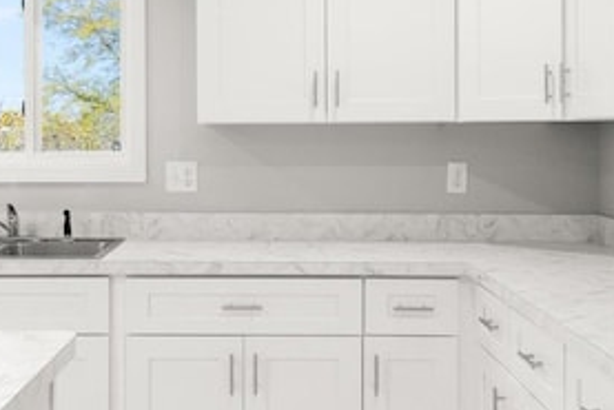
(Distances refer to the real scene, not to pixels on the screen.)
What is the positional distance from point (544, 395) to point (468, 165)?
158 cm

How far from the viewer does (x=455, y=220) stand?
12.4 ft

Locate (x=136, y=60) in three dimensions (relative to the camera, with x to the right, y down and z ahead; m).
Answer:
(-0.66, -0.56, 3.73)

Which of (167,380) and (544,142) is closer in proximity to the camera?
(167,380)

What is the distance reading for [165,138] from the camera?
3.75 m

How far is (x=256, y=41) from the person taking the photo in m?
3.41

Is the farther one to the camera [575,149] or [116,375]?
[575,149]

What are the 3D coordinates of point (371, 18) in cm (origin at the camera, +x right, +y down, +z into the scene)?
(22, -66, 342)

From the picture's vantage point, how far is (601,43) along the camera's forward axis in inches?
111

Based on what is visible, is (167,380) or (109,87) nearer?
(167,380)

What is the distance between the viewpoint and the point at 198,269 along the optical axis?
10.2 ft

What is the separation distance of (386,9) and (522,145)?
806mm

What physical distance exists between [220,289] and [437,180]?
3.56 feet

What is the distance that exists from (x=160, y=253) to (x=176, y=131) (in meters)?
0.66

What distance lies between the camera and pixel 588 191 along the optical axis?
382 cm

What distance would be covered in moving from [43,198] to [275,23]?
1.16m

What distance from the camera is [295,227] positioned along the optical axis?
3.76 meters

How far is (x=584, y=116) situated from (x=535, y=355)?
3.05ft

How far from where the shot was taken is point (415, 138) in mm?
3777

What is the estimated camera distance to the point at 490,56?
3.34 m

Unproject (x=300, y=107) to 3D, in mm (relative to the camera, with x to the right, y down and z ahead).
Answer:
(-25, -346, 3432)
